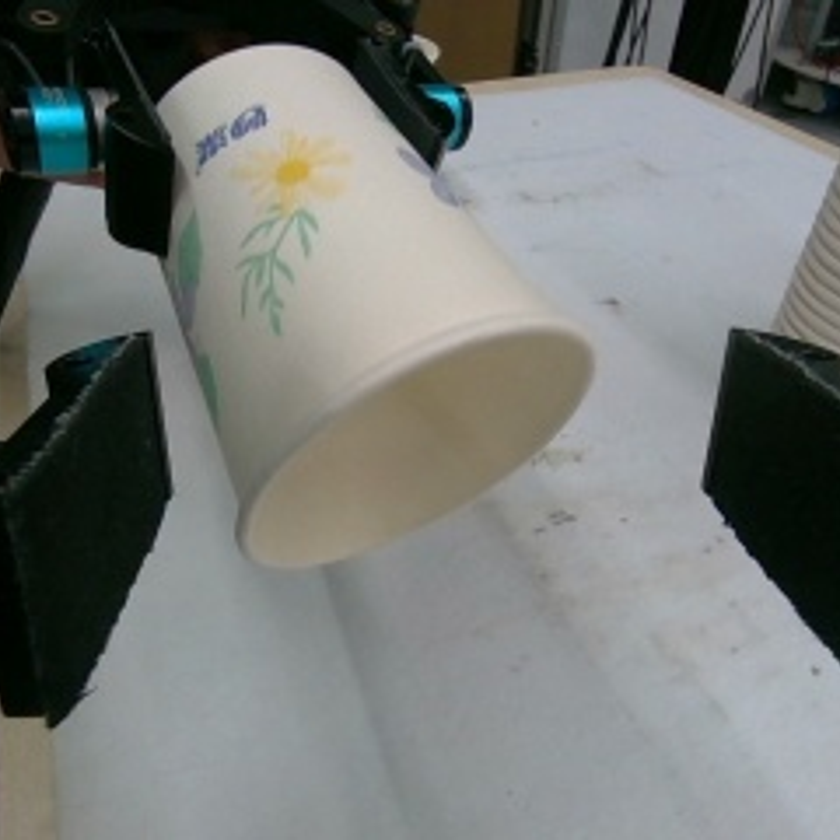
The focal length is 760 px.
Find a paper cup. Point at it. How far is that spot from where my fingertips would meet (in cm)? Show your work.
Where the fingertips would meet: at (437, 463), depth ≈ 11.2 cm
Paper cup: at (397, 365), depth ≈ 10.4 cm
Forward = object depth - fingertip depth = 10.4 - 11.2 = -0.8 cm
Right of the fingertips ≈ -0.6 cm
Down from the fingertips ≈ -1.4 cm
Total distance = sqrt(forward^2 + right^2 + down^2) = sqrt((-0.8)^2 + (-0.6)^2 + (-1.4)^2) = 1.7 cm
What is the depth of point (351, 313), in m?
0.110
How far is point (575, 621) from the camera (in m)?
0.222
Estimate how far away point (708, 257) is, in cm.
39.3
